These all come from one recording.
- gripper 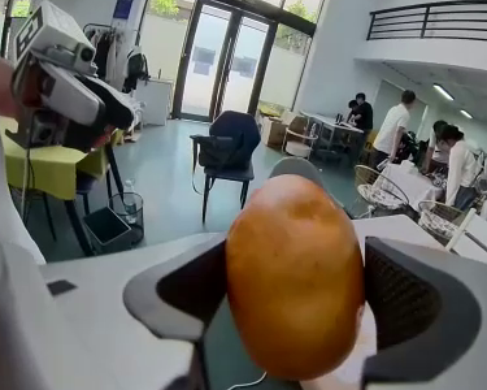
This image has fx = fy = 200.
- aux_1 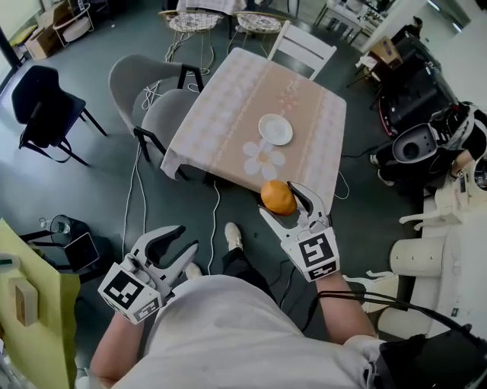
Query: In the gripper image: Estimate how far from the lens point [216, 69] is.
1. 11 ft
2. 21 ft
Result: 1.
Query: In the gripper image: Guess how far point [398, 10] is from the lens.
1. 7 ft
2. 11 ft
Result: 1.
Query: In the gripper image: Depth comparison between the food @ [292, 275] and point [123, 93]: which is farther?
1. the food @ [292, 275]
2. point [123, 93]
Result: 2.
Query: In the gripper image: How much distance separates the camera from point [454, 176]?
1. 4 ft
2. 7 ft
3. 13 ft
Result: 1.
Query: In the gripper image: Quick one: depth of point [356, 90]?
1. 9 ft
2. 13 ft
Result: 2.
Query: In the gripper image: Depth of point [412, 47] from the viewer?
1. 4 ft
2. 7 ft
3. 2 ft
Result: 2.
